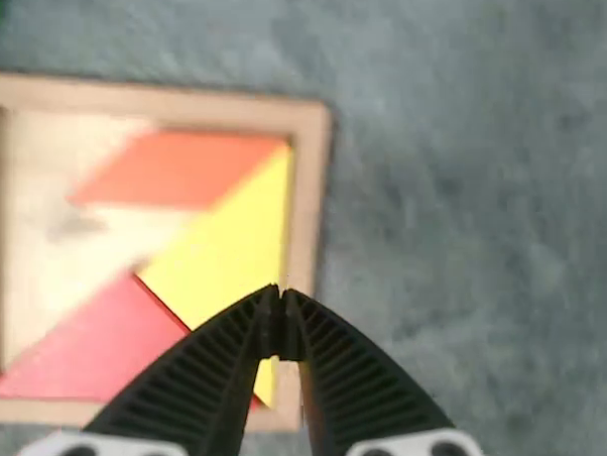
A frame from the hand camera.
<question>Which object lies further away from the lens, point x=264, y=293 or point x=537, y=366? Tell me briefly.</question>
<answer>The more distant is point x=537, y=366.</answer>
<question>Quick one: depth of point x=18, y=241? Tell me briefly.</question>
<answer>Point x=18, y=241 sits about 6 inches away.</answer>
<question>Please report the distance between the lens and point x=397, y=393. Tell me briefly.</question>
<answer>Maybe 3 inches.</answer>
<question>What's the camera depth reading for point x=357, y=287? Tell me briefly.</question>
<answer>Somewhere near 7 inches.</answer>
<question>If you stretched a string from point x=397, y=393 straight to point x=579, y=374, how long would it be? Tell me briefly.</question>
<answer>I get 5 inches.</answer>
